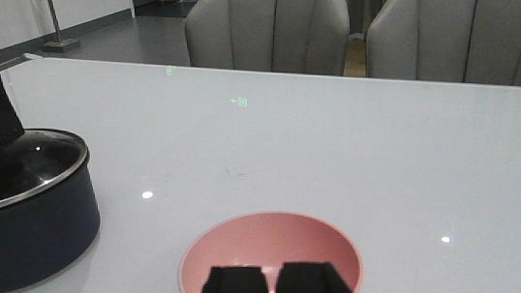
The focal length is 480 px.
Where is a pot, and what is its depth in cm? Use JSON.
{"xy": [25, 208], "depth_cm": 38.4}
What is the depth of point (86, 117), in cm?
78.1
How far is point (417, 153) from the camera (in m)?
0.61
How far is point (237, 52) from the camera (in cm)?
141.1
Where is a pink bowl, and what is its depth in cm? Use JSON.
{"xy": [264, 240], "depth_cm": 41.1}
